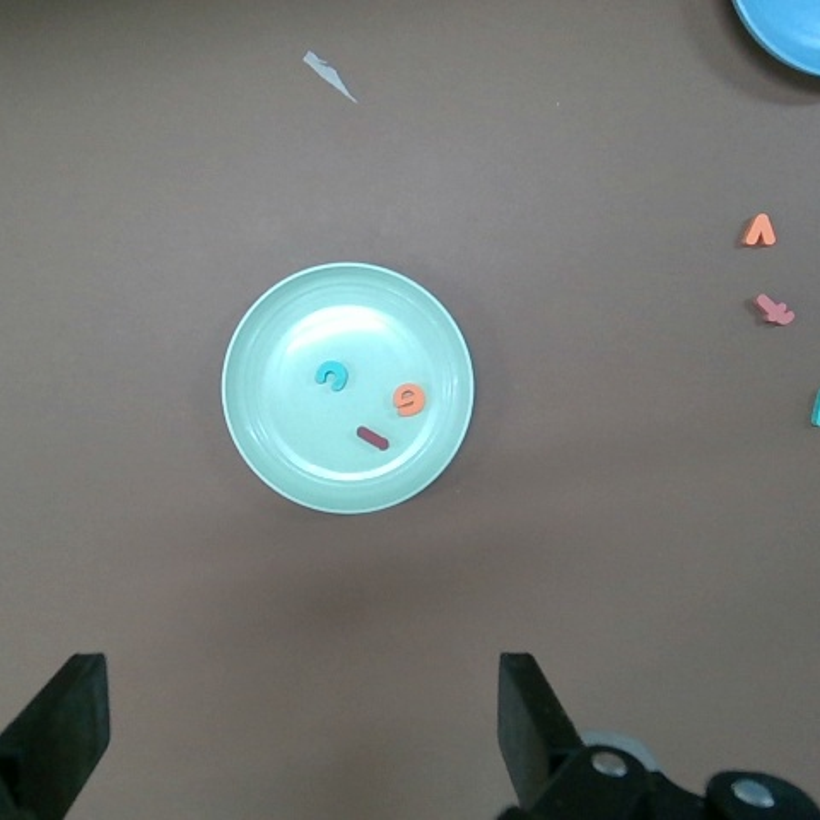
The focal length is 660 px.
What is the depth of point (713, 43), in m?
0.510
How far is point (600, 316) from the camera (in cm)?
53.4
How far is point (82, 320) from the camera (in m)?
0.545
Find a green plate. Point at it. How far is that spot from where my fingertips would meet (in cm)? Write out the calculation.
Where the fingertips would meet: pixel (305, 667), depth ≈ 16.4 cm
Green plate: pixel (351, 323), depth ≈ 53.4 cm
Ahead = object depth - fingertip depth = 53.4 - 16.4 = 37.0 cm
Right of the fingertips ≈ 1.4 cm
Down from the fingertips ≈ -13.8 cm
Distance = √(ahead² + right² + down²) = √(37.0² + 1.4² + (-13.8)²) = 39.5 cm
